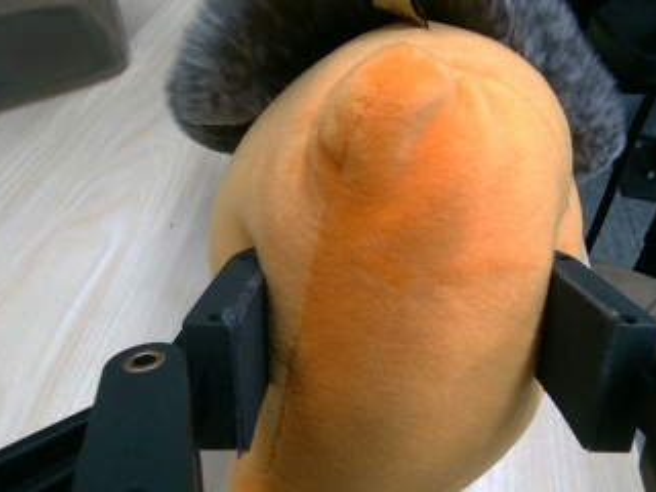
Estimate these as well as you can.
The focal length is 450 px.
From where this photo was taken, how far away is point (544, 339)?
Answer:
The depth is 3 in.
Guess how far the grey fur at pixel (232, 62) is from the lens.
Answer:
It's 5 in away.
Quick check: how far is the grey fur at pixel (232, 62) from point (544, 339)?
Answer:
Estimated: 5 in.
